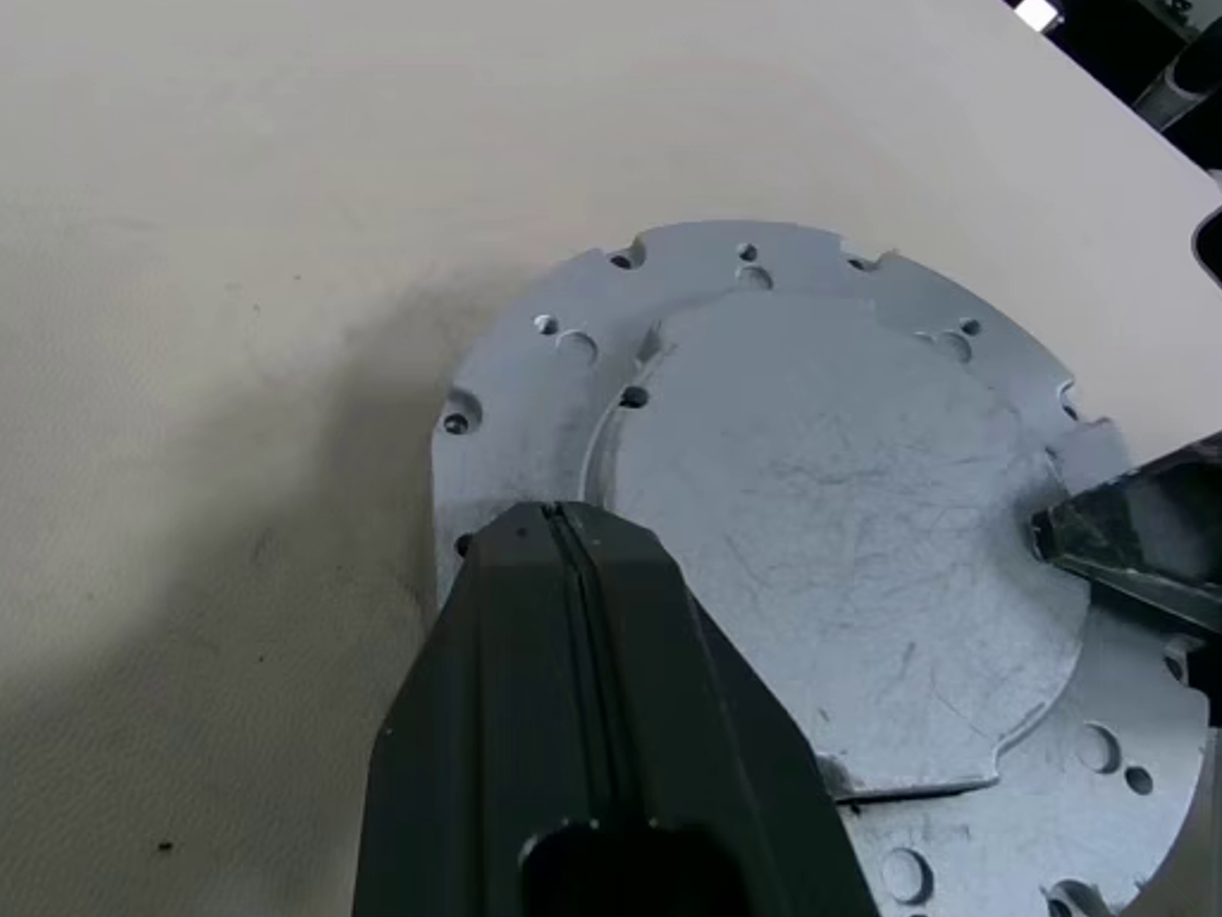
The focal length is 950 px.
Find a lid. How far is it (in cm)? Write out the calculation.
Pixel: (829, 526)
Opposite edges: (524, 296), (1178, 830)
Apparent size = sqrt((1178 - 524)**2 + (830 - 296)**2) = 844 px
Physical size ~ 9.8 cm
Depth = focal length * physical size / apparent size = 950 * 9.8 / 844 = 11.0 cm
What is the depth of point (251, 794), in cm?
11.2
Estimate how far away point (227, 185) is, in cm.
15.7
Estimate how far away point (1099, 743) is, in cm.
10.6
